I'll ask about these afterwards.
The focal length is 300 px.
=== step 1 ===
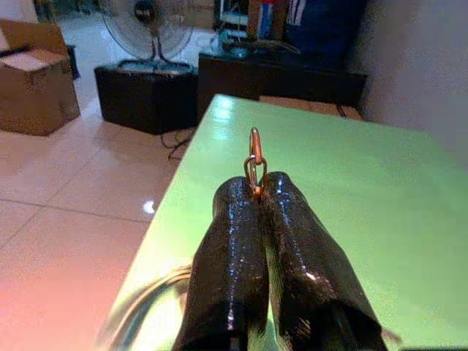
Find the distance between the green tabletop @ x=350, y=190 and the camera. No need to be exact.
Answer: 0.40 metres
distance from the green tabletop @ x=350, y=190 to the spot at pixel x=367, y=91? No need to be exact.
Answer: 0.63 metres
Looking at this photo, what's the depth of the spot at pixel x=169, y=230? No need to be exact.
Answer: 0.29 metres
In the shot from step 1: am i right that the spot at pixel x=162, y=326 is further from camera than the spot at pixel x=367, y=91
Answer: no
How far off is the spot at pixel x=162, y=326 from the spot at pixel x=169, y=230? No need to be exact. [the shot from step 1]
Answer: 0.09 metres
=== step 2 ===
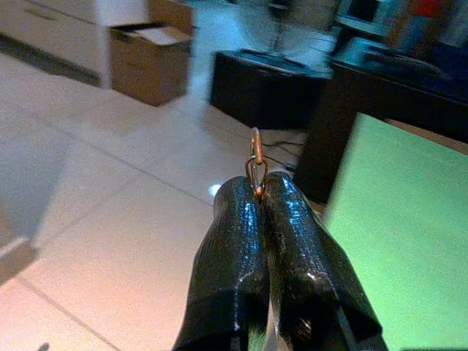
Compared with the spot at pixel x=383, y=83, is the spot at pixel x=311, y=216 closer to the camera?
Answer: yes
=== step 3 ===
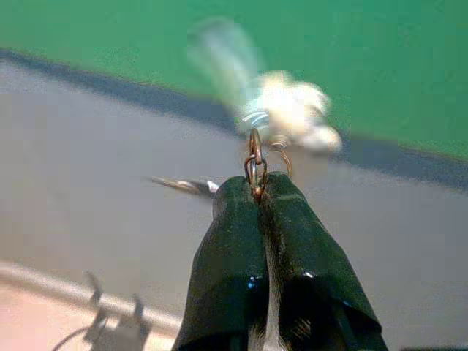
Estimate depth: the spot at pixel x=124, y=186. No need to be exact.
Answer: 0.36 metres
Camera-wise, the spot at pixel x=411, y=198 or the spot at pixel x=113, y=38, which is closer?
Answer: the spot at pixel x=113, y=38
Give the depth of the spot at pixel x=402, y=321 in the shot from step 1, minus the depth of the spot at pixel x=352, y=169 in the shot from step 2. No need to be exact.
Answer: -0.15 metres
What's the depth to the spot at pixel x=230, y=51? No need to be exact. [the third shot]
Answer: 0.21 metres
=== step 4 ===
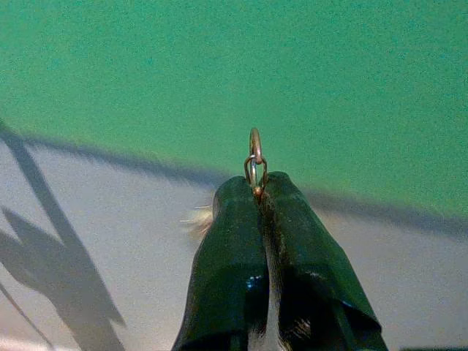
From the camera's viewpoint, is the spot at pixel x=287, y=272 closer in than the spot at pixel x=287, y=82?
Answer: yes
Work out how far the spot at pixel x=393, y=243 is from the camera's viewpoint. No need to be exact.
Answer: 0.21 metres
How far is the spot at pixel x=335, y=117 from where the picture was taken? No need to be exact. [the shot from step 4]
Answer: 0.15 metres
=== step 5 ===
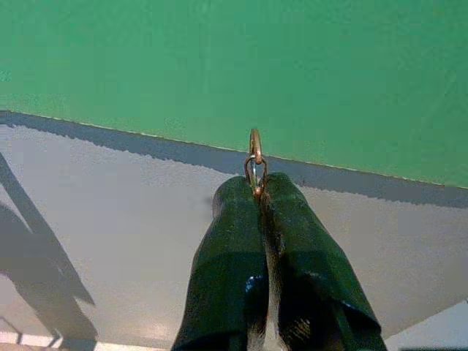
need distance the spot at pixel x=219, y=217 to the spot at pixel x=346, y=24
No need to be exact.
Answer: 0.12 metres
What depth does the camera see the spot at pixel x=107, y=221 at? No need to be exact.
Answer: 0.28 metres
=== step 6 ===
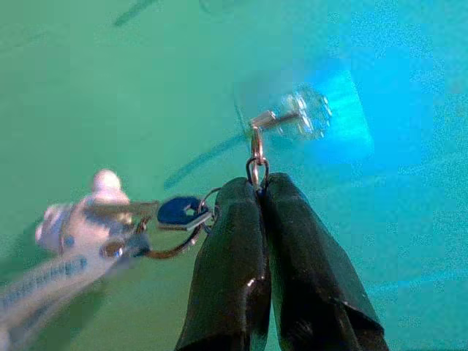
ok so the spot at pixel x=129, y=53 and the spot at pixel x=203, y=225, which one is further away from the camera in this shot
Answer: the spot at pixel x=129, y=53
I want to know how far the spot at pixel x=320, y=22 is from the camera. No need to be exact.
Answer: 0.14 metres
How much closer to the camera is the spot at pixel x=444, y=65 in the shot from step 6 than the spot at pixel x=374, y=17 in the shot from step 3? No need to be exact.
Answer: 0.05 metres
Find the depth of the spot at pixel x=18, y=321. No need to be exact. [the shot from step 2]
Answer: 0.72 metres
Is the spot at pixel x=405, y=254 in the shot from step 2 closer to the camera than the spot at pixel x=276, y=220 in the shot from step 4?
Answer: no
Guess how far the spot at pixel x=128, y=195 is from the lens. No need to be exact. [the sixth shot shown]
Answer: 0.15 metres
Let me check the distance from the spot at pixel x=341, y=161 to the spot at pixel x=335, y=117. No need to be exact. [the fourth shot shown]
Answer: 0.03 metres
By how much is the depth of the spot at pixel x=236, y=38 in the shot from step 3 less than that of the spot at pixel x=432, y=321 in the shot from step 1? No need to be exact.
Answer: 0.05 metres
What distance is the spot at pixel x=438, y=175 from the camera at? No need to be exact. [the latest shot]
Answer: 0.13 metres
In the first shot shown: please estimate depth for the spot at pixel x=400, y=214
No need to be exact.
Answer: 0.38 metres
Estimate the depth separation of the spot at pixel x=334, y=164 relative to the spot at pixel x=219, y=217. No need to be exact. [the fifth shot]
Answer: 0.13 metres
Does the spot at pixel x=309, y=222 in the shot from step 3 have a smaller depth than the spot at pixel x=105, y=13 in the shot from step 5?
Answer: yes
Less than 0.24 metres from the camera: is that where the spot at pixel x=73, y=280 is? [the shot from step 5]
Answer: no
